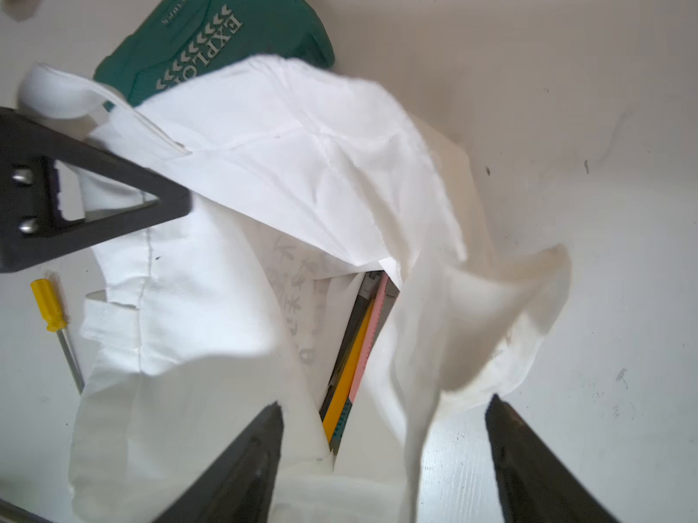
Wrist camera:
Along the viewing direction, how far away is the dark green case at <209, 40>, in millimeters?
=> 355
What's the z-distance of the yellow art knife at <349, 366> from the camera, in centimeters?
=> 31.7
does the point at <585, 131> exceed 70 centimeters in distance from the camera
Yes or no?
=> No.
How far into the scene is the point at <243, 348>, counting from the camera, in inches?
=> 8.3
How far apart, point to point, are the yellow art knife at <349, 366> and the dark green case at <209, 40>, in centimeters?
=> 38.2
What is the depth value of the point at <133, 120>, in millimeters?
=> 130
